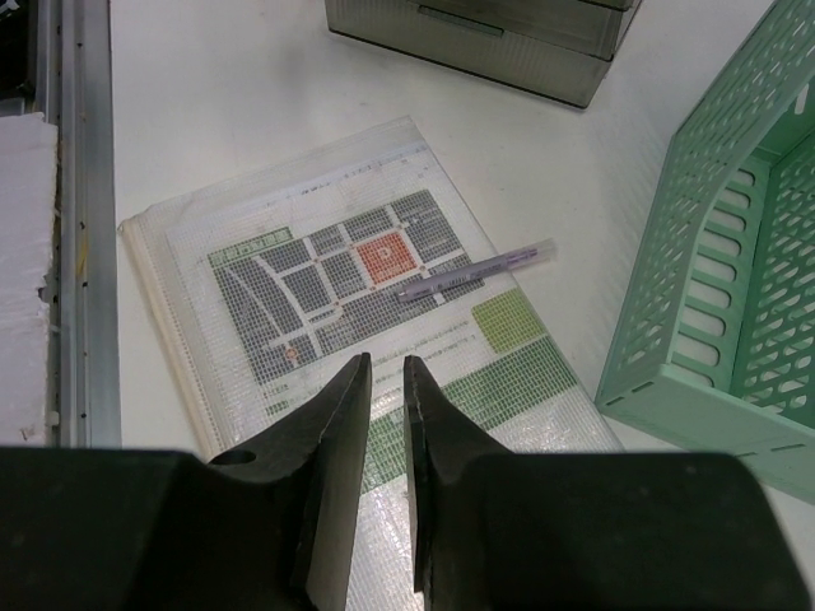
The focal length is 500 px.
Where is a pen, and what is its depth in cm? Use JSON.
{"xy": [474, 267], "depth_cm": 34.9}
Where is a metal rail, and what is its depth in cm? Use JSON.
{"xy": [77, 217], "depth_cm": 37.1}
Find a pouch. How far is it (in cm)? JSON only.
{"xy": [304, 288], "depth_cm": 34.8}
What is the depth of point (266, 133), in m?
0.402
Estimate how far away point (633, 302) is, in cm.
34.1
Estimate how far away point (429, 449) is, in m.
0.080
